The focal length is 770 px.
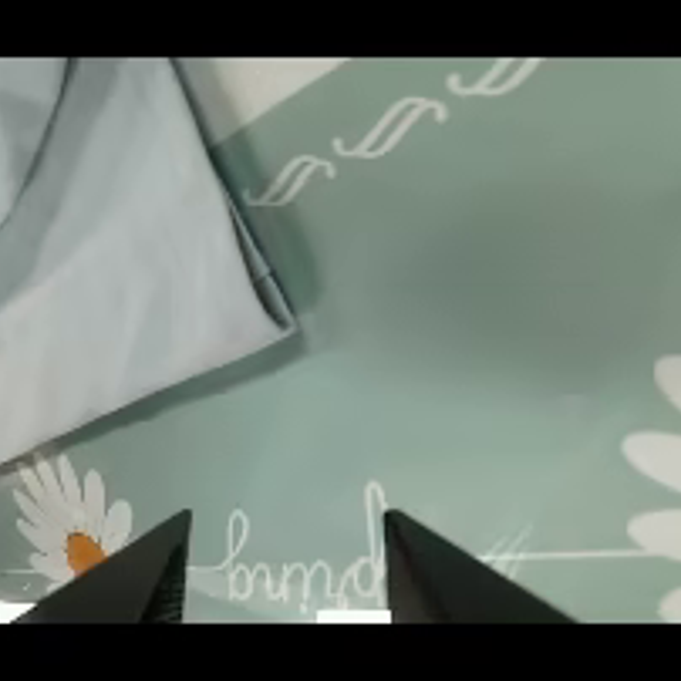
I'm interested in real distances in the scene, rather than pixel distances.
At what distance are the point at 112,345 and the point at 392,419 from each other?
12.2 centimetres

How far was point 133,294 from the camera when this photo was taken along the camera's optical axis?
0.27m

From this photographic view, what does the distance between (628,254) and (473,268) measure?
36 millimetres

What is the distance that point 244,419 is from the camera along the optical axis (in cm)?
25.9

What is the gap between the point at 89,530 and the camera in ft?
1.14

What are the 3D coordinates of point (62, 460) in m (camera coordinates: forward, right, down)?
(0.341, -0.126, 0.054)

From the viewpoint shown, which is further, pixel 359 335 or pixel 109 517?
pixel 109 517

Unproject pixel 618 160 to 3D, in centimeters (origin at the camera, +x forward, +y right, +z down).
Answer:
(16.5, 5.6, -3.7)

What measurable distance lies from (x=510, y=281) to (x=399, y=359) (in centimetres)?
4.0

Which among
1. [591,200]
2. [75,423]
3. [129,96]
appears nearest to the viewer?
[591,200]

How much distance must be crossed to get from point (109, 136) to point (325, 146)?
8.7 cm

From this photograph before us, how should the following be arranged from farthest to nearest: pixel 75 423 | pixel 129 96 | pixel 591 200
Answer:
pixel 75 423 > pixel 129 96 > pixel 591 200

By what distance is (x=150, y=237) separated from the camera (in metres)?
0.26

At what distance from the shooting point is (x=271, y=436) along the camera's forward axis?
254 millimetres

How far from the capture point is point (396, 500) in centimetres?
23.1

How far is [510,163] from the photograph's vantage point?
0.585ft

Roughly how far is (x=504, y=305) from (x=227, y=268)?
0.09 m

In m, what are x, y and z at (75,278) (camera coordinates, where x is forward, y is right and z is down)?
(0.287, -0.100, -0.024)

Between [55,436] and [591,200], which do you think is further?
[55,436]

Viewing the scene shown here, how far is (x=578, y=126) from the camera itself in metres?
0.17

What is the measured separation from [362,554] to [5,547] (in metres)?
0.25

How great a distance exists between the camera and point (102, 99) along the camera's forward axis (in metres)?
0.25

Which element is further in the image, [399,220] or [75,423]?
[75,423]
